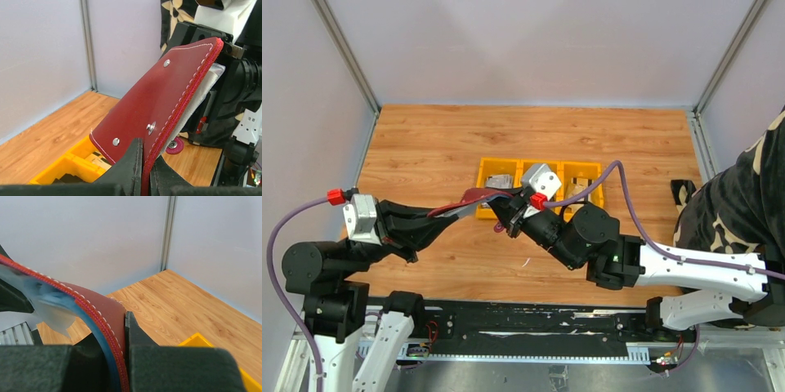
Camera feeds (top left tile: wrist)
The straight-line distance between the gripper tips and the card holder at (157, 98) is 0.035 m.
